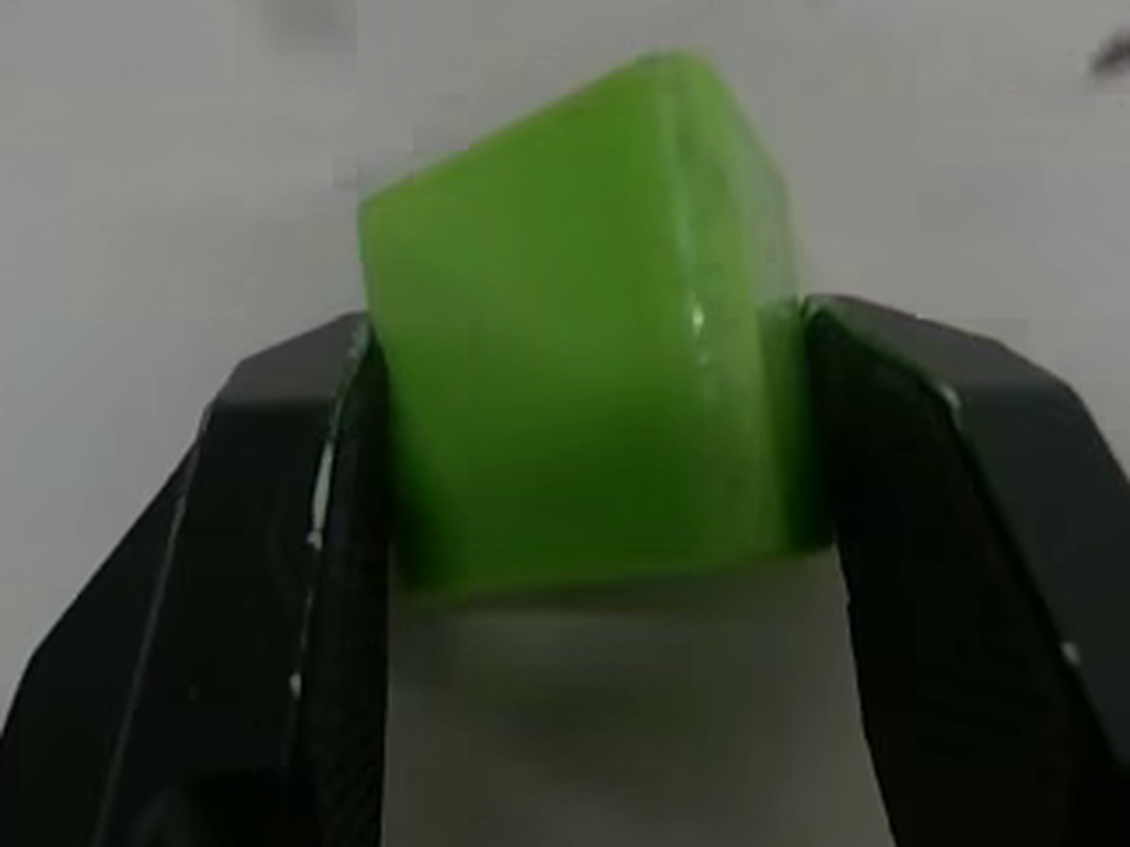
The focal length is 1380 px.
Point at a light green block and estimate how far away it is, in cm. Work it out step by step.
Location: (582, 281)
Edges: (558, 103), (619, 578)
Size in pixels = √((619 - 558)² + (578 - 103)²) = 479 px
Real size ≈ 2.9 cm
Distance = focal length · real size / size in pixels = 1380 · 2.9 / 479 = 8.4 cm
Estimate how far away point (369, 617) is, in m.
0.080
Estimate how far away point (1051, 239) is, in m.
0.105
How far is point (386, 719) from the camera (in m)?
0.085
